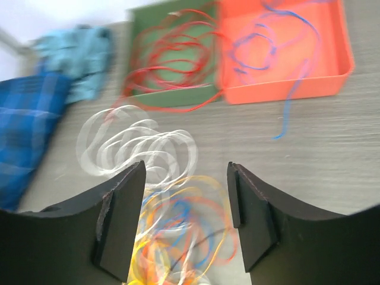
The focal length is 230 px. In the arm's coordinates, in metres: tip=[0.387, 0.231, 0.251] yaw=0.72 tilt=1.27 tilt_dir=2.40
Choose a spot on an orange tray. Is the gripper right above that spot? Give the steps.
Orange tray: pixel (285, 89)
Going straight down, the gripper lands at: (241, 208)
Error right in the image ~ 0.084 m
Error up in the image ~ 0.163 m
Image right, in the arm's axes = (cos(yaw), sin(yaw)) = (cos(0.72), sin(0.72)) = (0.752, 0.659)
Image up, in the arm's axes = (-sin(yaw), cos(yaw)) = (-0.659, 0.752)
Move = error right * image right + error up * image up = 0.084 * (0.752, 0.659) + 0.163 * (-0.659, 0.752) = (-0.044, 0.178) m
New position = tip + move = (0.387, 0.231) + (-0.044, 0.178) = (0.343, 0.409) m
Length of the move = sqrt((-0.044)**2 + 0.178**2) = 0.183 m
Lined up (within 0.02 m)? 0.183 >= 0.02, so no
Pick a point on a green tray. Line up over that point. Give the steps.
Green tray: pixel (173, 98)
Going straight down, the gripper lands at: (241, 208)
Error right in the image ~ -0.099 m
Error up in the image ~ 0.188 m
Image right, in the arm's axes = (cos(yaw), sin(yaw)) = (cos(0.72), sin(0.72)) = (0.752, 0.659)
Image up, in the arm's axes = (-sin(yaw), cos(yaw)) = (-0.659, 0.752)
Move = error right * image right + error up * image up = -0.099 * (0.752, 0.659) + 0.188 * (-0.659, 0.752) = (-0.198, 0.076) m
New position = tip + move = (0.387, 0.231) + (-0.198, 0.076) = (0.189, 0.307) m
Length of the move = sqrt((-0.198)**2 + 0.076**2) = 0.212 m
Already lined up (within 0.02 m)? 0.212 >= 0.02, so no
